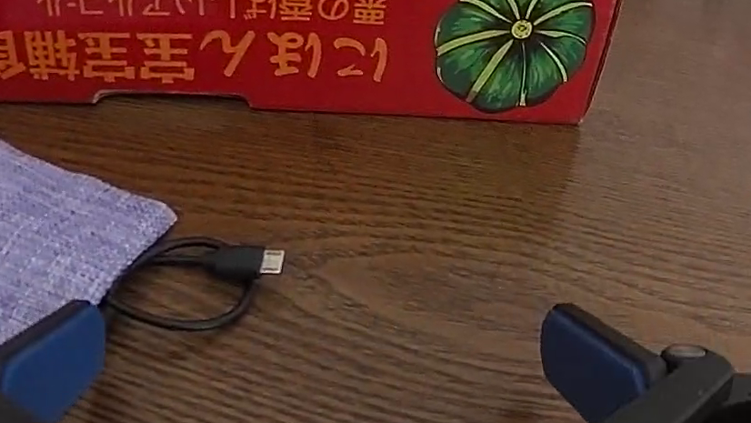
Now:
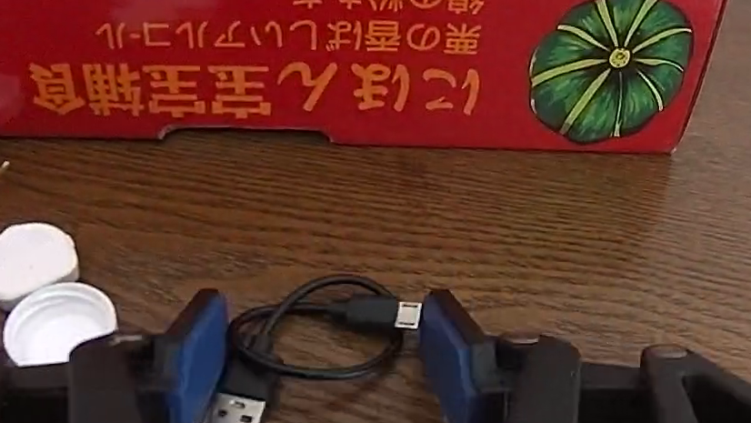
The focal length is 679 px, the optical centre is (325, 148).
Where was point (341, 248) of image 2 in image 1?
[252, 199]
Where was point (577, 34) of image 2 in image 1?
[480, 6]
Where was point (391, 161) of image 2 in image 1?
[305, 125]
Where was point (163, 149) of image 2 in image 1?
[95, 112]
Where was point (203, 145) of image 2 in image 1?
[132, 108]
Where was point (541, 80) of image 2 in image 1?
[446, 49]
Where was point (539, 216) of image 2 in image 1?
[442, 176]
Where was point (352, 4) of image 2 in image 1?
out of view
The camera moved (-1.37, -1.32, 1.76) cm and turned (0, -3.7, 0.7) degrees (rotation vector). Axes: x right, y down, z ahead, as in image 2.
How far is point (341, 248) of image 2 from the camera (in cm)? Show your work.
In image 1: (252, 199)
Lens distortion: small
With the camera's turn undone = (252, 199) rotated by (0, 3.7, -0.7) degrees = (297, 199)
Shift in y = 199 - 248 = -49 px
Pixels from centre = 199 - 148 = 51 px
Depth = (focal length × move down - pixels from centre × move ahead) / shift = (679 × (-1.32) - 51 × 1.76) / (-49) = (-896.28 - 89.76) / (-49) = -986.04 / (-49) = 20.1 cm
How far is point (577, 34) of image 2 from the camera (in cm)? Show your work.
In image 1: (480, 6)
Lens distortion: too large to triangulate
Depth ≈ 20.3 cm
